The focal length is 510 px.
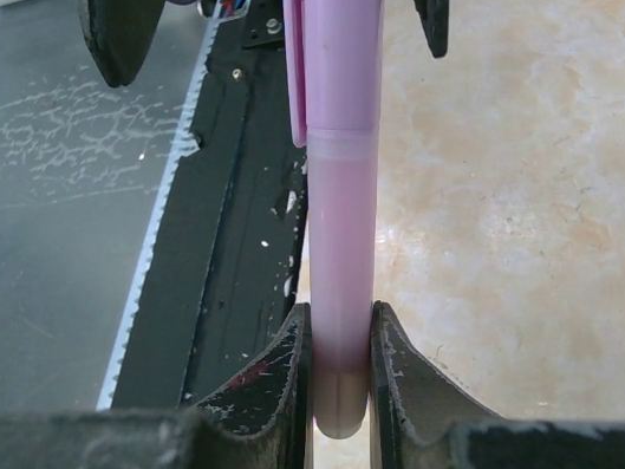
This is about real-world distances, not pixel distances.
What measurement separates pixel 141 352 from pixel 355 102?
30.3cm

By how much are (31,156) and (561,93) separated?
0.47m

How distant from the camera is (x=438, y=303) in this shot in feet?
0.95

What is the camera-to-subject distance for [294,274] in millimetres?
339

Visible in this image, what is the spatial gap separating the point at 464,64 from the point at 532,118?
0.07 metres

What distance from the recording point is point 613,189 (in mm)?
278

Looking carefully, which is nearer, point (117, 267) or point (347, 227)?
point (347, 227)

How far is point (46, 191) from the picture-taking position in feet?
1.57

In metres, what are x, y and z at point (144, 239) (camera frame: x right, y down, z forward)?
(-0.127, 0.004, 0.402)

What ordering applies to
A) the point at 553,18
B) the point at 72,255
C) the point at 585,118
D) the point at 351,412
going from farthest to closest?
the point at 72,255 > the point at 553,18 > the point at 585,118 > the point at 351,412

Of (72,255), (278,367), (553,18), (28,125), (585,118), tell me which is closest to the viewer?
(278,367)

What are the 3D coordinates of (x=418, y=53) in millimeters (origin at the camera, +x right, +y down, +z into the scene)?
(82, -138, 387)

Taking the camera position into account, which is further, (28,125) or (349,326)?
(28,125)

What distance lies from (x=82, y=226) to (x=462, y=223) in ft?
1.01

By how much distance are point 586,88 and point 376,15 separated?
283mm

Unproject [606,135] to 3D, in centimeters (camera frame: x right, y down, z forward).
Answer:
(17.8, -6.0, 29.5)

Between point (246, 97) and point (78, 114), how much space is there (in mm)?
191

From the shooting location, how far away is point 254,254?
0.36 m

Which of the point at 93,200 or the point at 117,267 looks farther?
the point at 93,200

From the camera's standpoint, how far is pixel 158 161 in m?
0.44

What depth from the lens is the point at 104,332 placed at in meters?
0.37

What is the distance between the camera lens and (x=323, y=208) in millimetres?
105

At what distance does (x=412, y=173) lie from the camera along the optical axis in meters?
0.34
